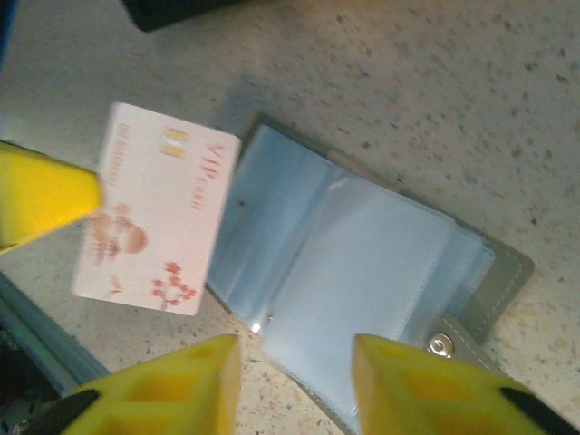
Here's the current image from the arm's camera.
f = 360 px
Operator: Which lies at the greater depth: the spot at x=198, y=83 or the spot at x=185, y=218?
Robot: spot at x=198, y=83
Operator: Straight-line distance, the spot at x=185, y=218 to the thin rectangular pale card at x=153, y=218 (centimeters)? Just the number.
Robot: 1.4
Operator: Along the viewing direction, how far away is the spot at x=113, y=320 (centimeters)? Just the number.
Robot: 26.2
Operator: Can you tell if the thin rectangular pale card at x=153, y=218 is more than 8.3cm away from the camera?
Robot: Yes
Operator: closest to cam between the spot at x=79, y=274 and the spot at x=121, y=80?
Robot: spot at x=79, y=274
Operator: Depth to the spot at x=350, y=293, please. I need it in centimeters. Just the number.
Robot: 15.6
